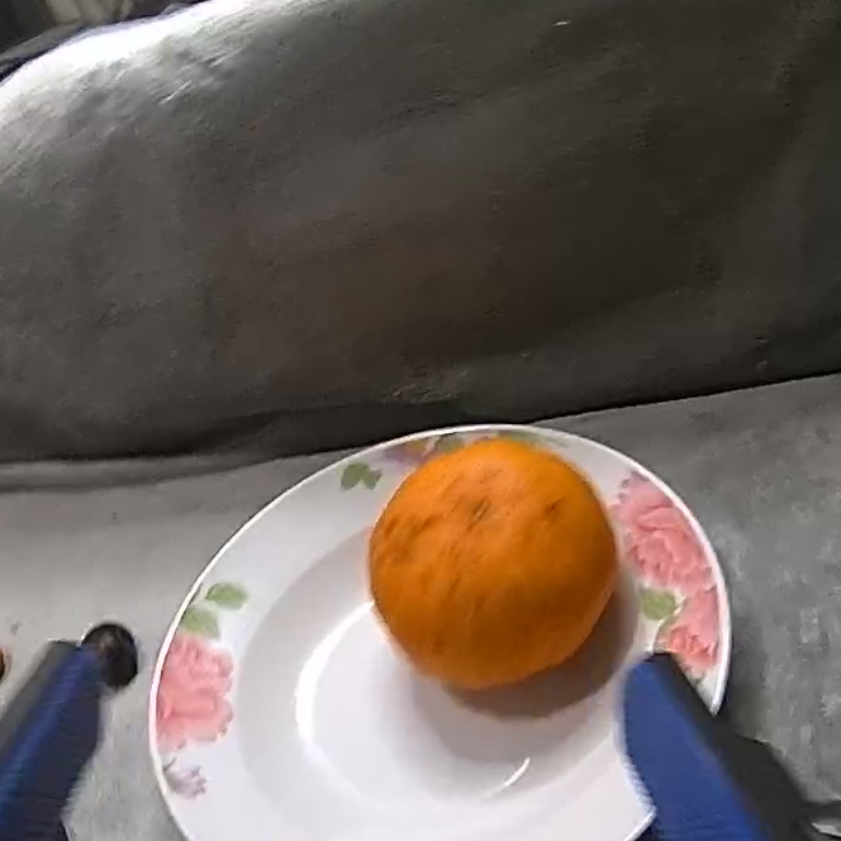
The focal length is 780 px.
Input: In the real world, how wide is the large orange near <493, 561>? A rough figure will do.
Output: The true width of the large orange near <493, 561> is 72 mm.
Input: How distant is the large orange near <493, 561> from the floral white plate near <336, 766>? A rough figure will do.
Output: The vector from the floral white plate near <336, 766> to the large orange near <493, 561> has a length of 86 mm.
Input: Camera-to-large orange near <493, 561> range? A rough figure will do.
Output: From the viewpoint of this photo, the large orange near <493, 561> is 201 mm away.
